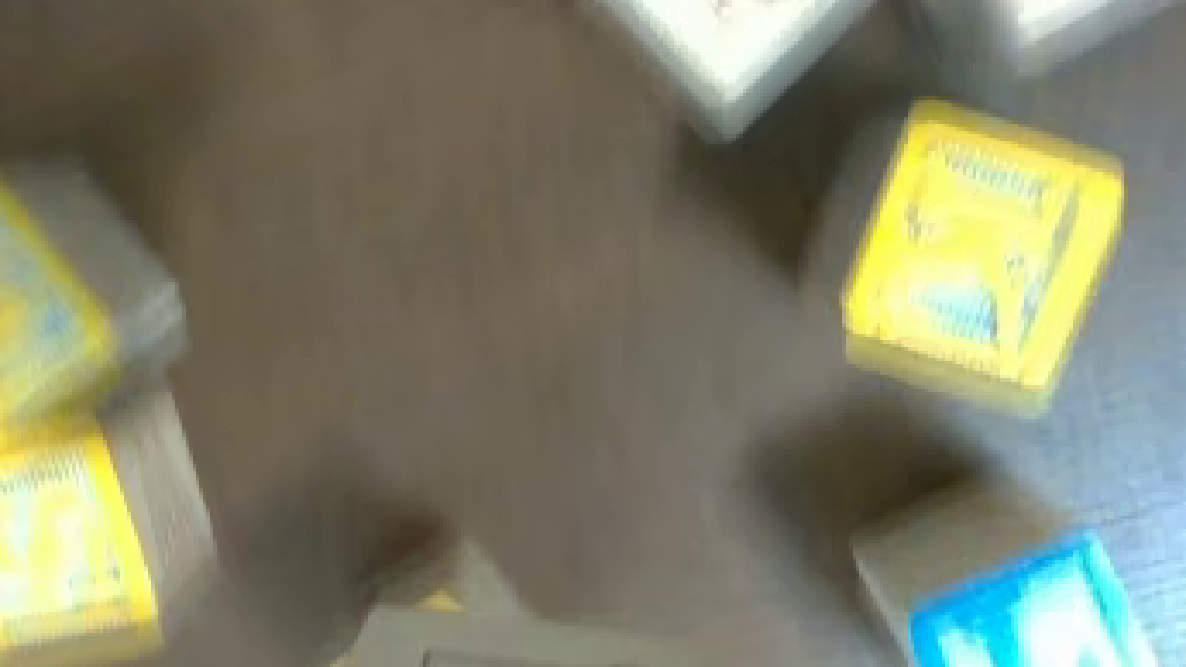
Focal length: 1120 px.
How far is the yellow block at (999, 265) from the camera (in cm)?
15.6
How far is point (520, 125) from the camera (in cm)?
18.6
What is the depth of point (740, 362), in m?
0.190
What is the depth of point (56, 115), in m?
0.193
